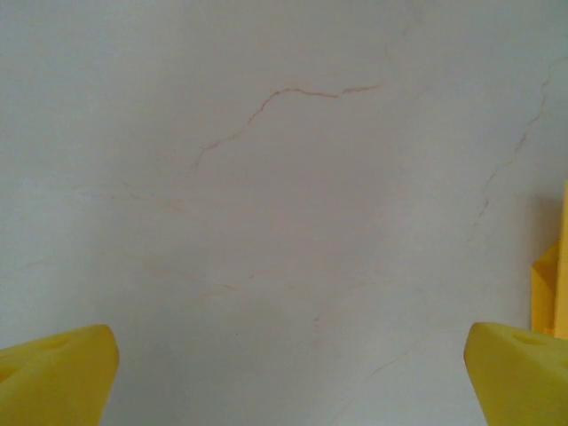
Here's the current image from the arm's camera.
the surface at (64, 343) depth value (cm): 8.0
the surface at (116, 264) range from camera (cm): 16.4
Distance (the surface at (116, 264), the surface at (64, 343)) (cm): 8.8
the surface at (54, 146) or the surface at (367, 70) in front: surface at (54, 146)
